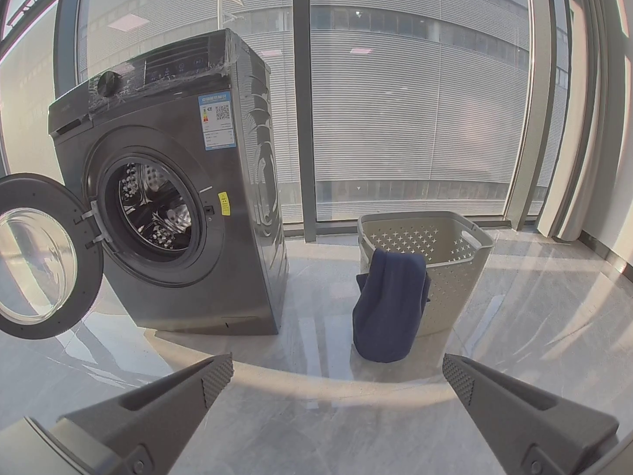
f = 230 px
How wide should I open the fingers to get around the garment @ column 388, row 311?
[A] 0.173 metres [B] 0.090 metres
A

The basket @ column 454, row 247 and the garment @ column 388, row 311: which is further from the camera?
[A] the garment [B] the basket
B

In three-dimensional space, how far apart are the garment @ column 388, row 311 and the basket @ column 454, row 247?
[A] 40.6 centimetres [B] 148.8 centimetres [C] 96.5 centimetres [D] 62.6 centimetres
A

